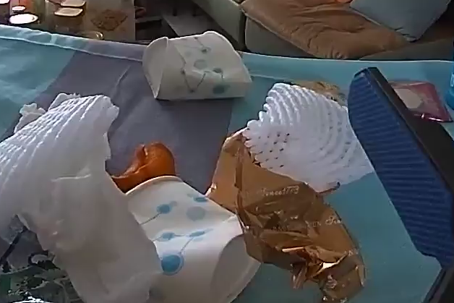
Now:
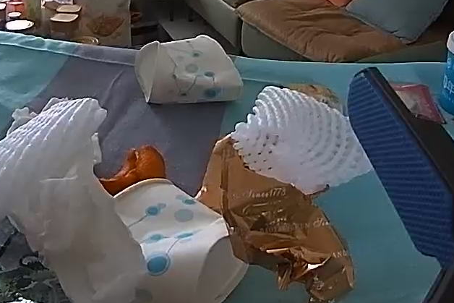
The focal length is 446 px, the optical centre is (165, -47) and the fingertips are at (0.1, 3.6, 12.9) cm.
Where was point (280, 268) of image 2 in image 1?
[295, 267]
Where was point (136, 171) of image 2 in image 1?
[145, 168]
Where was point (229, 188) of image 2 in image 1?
[243, 186]
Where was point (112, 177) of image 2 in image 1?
[122, 174]
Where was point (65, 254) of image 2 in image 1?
[77, 254]
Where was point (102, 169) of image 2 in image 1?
[112, 166]
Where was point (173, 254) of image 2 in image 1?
[186, 253]
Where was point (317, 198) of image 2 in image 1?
[328, 196]
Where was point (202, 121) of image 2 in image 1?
[210, 117]
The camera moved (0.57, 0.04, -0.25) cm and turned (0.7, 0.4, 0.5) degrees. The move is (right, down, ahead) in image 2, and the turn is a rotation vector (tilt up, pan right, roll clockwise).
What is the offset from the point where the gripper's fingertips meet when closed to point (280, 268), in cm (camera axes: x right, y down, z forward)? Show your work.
In image 1: (295, 267)
Lens distortion: too large to triangulate
Depth by eye ≈ 13.9 cm
Right of the camera ≈ 4.5 cm
Down from the camera ≈ 12.4 cm
Offset = (right, down, depth) − fingertips = (4.5, 12.4, 13.9) − (0.1, 3.6, 12.9) = (4.4, 8.8, 1.0) cm
Between the fingers? no
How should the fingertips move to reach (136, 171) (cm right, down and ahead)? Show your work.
In image 1: (145, 168)
Lens distortion: too large to triangulate
Depth by eye ≈ 26.1 cm
Right of the camera ≈ -1.9 cm
Down from the camera ≈ 13.9 cm
Offset = (right, down, depth) − fingertips = (-1.9, 13.9, 26.1) − (0.1, 3.6, 12.9) = (-2.0, 10.3, 13.2) cm
Between the fingers? no
